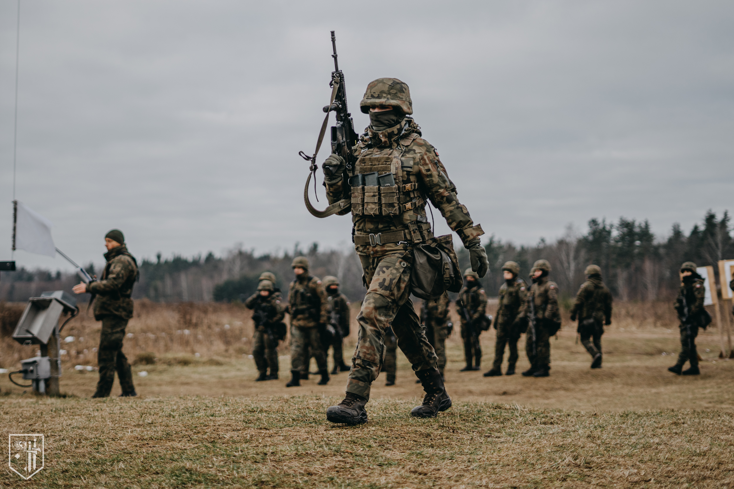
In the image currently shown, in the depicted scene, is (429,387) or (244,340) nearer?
(429,387)

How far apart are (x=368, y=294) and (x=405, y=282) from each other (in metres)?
0.31

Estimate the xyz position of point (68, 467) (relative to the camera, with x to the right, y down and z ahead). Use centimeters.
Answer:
(-174, 130, 358)

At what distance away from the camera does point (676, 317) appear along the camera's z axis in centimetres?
2930

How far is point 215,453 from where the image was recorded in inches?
144

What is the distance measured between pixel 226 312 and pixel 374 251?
82.7ft

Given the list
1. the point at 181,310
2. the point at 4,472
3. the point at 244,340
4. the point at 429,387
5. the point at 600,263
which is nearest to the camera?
the point at 4,472

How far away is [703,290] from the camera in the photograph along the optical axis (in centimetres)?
1252

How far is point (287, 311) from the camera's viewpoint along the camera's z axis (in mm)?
12984

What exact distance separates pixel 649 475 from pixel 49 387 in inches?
321

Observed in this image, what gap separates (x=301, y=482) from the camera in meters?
3.17

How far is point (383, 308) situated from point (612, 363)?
12883mm

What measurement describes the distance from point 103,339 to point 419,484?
6.99m

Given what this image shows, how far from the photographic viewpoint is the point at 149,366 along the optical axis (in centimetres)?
1595

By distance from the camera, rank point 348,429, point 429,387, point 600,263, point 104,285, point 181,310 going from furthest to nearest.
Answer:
point 600,263, point 181,310, point 104,285, point 429,387, point 348,429

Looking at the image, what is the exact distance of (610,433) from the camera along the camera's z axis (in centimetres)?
446

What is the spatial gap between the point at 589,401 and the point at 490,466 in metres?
7.07

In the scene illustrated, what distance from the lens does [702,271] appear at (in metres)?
15.3

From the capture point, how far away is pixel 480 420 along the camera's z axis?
4816 millimetres

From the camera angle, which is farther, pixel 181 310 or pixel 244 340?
pixel 181 310

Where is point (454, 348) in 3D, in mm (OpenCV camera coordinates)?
(2934, 3522, 20672)

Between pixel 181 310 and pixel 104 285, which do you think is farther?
pixel 181 310

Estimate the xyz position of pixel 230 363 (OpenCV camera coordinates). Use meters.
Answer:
(-3.82, 3.32, 17.11)
